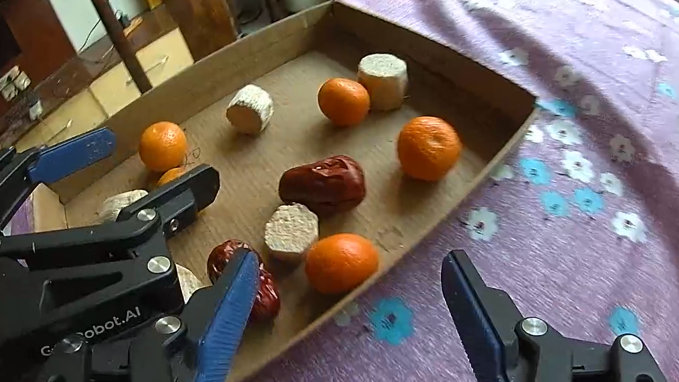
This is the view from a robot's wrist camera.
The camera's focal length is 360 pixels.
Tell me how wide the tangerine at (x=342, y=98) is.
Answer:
3.3 cm
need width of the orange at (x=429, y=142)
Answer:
3.6 cm
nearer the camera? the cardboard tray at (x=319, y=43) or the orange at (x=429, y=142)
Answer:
the orange
